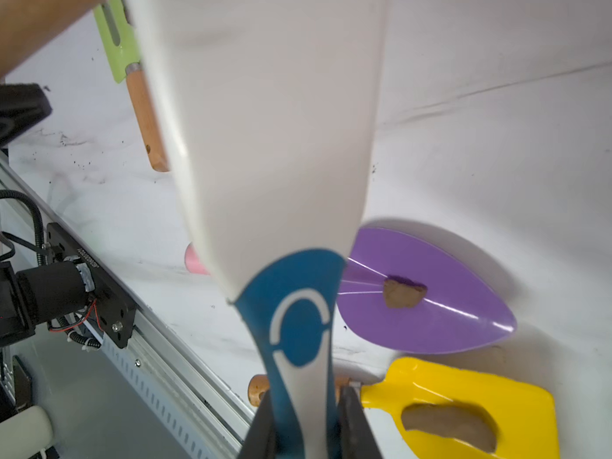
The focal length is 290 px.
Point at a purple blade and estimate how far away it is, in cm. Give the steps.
Position in the image: (462, 318)
Endpoints: (411, 353), (446, 252)
Size in the image = √((446 - 411)² + (353 - 252)²) = 107 px
True size ≈ 6.3 cm
Depth = focal length × true size / size in the image = 290 × 6.3 / 107 = 17.1 cm
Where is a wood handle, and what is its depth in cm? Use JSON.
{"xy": [136, 82], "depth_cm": 24.3}
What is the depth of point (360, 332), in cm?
19.9
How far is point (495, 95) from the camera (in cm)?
14.3
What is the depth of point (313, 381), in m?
0.061
